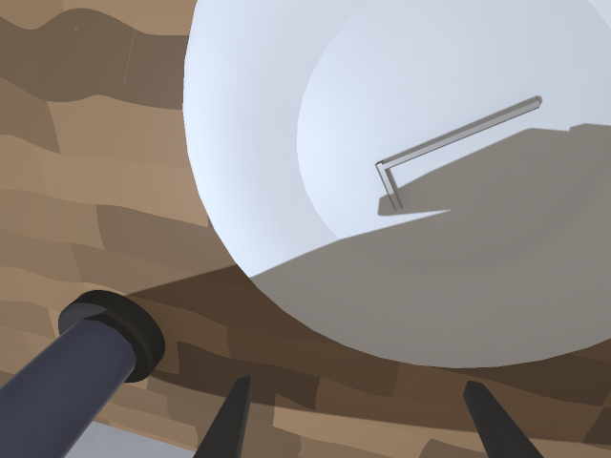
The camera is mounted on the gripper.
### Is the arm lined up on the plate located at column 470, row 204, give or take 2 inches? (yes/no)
no

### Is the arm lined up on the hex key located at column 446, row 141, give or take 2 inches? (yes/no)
no

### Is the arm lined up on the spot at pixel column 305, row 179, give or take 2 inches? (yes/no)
yes

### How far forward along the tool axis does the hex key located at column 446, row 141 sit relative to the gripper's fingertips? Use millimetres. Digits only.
92

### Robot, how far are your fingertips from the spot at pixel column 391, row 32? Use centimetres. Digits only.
15

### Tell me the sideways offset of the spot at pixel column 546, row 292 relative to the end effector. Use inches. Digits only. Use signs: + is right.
+4

